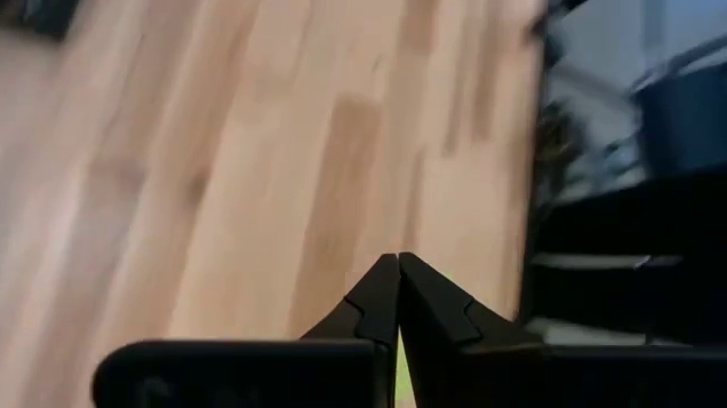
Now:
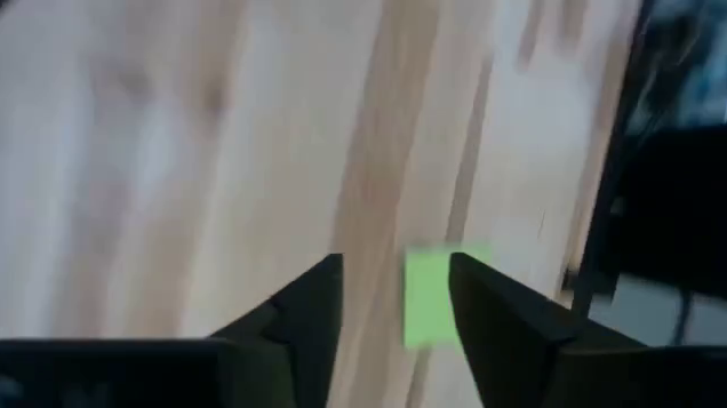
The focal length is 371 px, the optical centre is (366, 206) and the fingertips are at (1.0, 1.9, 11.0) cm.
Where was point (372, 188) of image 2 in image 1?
[329, 251]
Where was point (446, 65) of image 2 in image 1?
[386, 157]
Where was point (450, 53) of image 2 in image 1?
[390, 147]
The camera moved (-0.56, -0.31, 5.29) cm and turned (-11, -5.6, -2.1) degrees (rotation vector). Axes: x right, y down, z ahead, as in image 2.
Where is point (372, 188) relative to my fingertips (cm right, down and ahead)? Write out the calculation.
In image 1: (329, 251)
Lens distortion: small
Corrected for the turn = (329, 251) rotated by (11, 5.6, 2.1) degrees = (365, 179)
Shift in y = 179 - 188 = -9 px, too small to triangulate
Depth by eye ≈ 28.7 cm
Right of the camera = (x - centre x) × depth / focal length = (372 - 366) × 28.7 / 371 = 0.5 cm
Down from the camera = (y - centre y) × depth / focal length = (188 - 206) × 28.7 / 371 = -1.4 cm
From the fingertips = (right, down, depth) - fingertips = (0.5, -1.4, 28.7) - (1.0, 1.9, 11.0) = (-0.5, -3.3, 17.7) cm
Between the fingers? no
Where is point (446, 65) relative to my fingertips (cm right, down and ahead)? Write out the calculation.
In image 1: (386, 157)
Lens distortion: small
Corrected for the turn = (386, 157) rotated by (11, 5.6, 2.1) degrees = (428, 82)
Shift in x = 428 - 446 = -18 px
Pixels from centre = 428 - 366 = 62 px
Depth = (focal length × move right - pixels from centre × move ahead) / shift = (371 × (-0.56) - 62 × 5.29) / (-18) = (-207.76 - 327.98) / (-18) = -535.74 / (-18) = 29.8 cm
Right of the camera = (x - centre x) × depth / focal length = (446 - 366) × 29.8 / 371 = 6.4 cm
Down from the camera = (y - centre y) × depth / focal length = (65 - 206) × 29.8 / 371 = -11.3 cm
From the fingertips = (right, down, depth) - fingertips = (6.4, -11.3, 29.8) - (1.0, 1.9, 11.0) = (5.4, -13.2, 18.8) cm
Between the fingers? no
